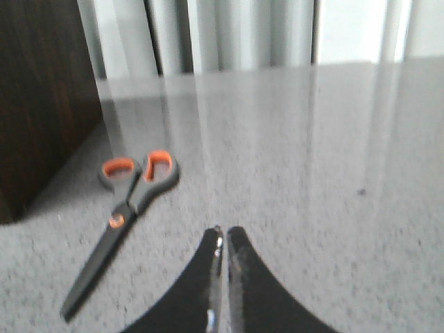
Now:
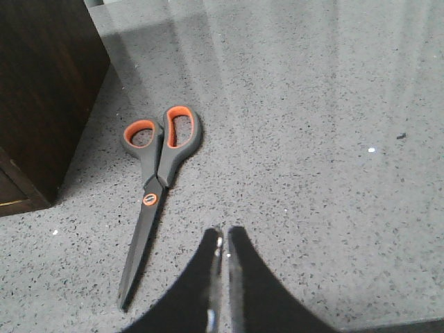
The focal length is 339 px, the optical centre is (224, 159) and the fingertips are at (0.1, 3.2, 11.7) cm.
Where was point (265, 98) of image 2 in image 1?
[241, 155]
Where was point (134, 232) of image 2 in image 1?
[93, 250]
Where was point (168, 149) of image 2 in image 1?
[144, 182]
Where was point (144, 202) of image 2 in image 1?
[110, 222]
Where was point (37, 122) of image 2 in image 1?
[23, 138]
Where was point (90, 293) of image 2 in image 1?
[33, 303]
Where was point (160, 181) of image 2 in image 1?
[130, 208]
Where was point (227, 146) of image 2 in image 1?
[201, 187]
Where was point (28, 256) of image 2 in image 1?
out of view
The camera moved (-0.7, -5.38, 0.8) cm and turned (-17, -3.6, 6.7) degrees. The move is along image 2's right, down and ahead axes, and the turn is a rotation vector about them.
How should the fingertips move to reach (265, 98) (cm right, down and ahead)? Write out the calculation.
Same point in image 1: (241, 155)
Lens distortion: small
With the camera's turn undone = (241, 155) rotated by (17, 3.6, -6.7) degrees = (257, 47)
Shift in y = 47 − 98 = -51 px
Pixels from centre = 47 − 159 = -112 px
Depth = (focal length × move down − pixels from centre × move ahead) / shift = (339 × (-5.38) − (-112) × 0.8) / (-51) = (-1823.82 − (-89.6)) / (-51) = -1734.22 / (-51) = 34.0 cm
Right of the camera = (x − centre x) × depth / focal length = (265 − 224) × 34.0 / 339 = 4.1 cm
Down from the camera = (y − centre y) × depth / focal length = (98 − 159) × 34.0 / 339 = -6.1 cm
Offset = (right, down, depth) − fingertips = (4.1, -6.1, 34.0) − (0.1, 3.2, 11.7) = (4.0, -9.3, 22.3) cm
Would the fingertips close on that exact spot? no
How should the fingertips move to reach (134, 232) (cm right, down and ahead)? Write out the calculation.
Same point in image 1: (93, 250)
Lens distortion: small
With the camera's turn undone = (93, 250) rotated by (17, 3.6, -6.7) degrees = (127, 159)
Shift in y = 159 − 232 = -73 px
Pixels from centre = 159 − 159 = 0 px
Depth = (focal length × move down − pixels from centre × move ahead) / shift = (339 × (-5.38) − 0 × 0.8) / (-73) = (-1823.82 − 0) / (-73) = -1823.82 / (-73) = 25.0 cm
Right of the camera = (x − centre x) × depth / focal length = (134 − 224) × 25.0 / 339 = -6.6 cm
Down from the camera = (y − centre y) × depth / focal length = (232 − 159) × 25.0 / 339 = 5.4 cm
Offset = (right, down, depth) − fingertips = (-6.6, 5.4, 25.0) − (0.1, 3.2, 11.7) = (-6.7, 2.2, 13.3) cm
Would the fingertips close on that exact spot? no
